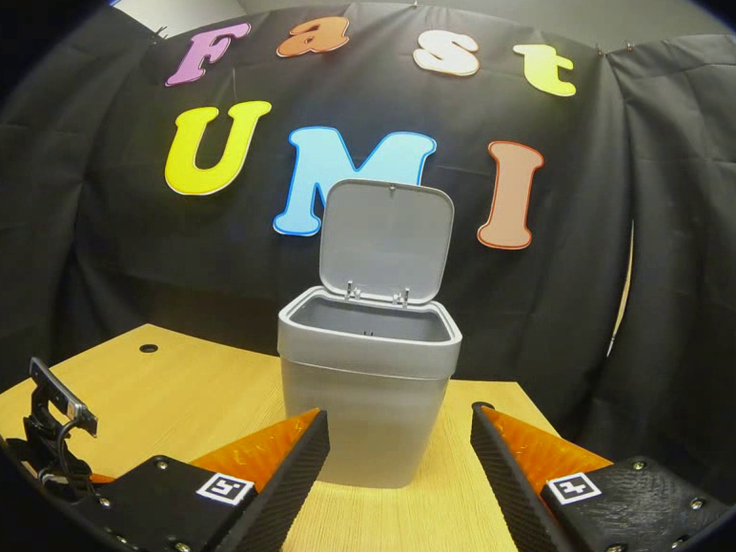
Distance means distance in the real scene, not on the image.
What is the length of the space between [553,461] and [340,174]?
2.189 feet

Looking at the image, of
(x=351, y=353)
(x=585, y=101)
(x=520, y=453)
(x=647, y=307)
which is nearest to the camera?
(x=520, y=453)

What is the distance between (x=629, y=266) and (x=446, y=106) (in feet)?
2.205

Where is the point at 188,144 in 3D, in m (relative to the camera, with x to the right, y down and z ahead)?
(-0.493, -0.398, 0.639)

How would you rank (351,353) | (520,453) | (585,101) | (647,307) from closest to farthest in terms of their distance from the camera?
(520,453) < (351,353) < (647,307) < (585,101)

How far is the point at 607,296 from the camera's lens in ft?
2.040

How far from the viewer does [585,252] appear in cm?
66.2

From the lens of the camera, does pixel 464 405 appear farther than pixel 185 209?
No

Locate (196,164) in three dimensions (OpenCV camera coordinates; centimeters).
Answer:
(-45.4, -32.8, 65.3)

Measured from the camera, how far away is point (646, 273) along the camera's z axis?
0.512 metres

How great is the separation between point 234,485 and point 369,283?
0.423 meters

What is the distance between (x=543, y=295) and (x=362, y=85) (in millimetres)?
781

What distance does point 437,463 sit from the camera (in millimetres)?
396

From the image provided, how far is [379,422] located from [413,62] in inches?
35.09

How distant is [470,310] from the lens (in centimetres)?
72.3

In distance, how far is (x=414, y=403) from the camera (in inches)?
12.02

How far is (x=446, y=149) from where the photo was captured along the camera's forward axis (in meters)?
0.637

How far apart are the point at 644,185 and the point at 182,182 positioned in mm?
1206

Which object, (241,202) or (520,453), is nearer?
(520,453)

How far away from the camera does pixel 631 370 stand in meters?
0.513

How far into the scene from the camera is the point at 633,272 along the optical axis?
0.558 m

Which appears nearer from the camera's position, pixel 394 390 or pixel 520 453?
pixel 520 453

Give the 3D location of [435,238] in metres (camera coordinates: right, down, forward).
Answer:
(0.101, -0.064, 0.448)
